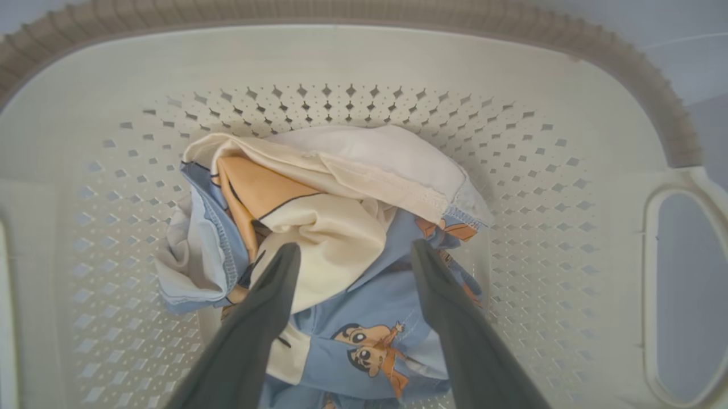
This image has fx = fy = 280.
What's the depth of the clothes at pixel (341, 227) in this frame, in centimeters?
14.5 cm
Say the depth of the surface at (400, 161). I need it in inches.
5.8 in
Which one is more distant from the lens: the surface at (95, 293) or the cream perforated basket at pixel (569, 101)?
the surface at (95, 293)
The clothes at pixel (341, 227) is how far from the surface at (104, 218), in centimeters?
11.9 cm
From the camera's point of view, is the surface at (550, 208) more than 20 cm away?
no
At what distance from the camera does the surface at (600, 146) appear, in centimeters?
11.1 cm
